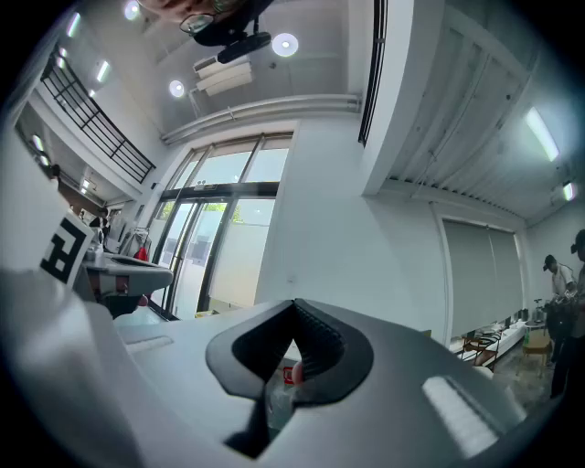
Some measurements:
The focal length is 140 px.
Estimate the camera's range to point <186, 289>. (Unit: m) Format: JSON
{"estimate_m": 1.934}
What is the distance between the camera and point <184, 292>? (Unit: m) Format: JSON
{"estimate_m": 1.916}
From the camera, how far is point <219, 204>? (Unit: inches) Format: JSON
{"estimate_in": 98.6}
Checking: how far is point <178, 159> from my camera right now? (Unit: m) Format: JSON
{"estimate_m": 3.347}
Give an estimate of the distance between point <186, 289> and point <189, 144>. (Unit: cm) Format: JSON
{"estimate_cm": 459.4}
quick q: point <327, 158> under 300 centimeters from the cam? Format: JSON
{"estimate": true}
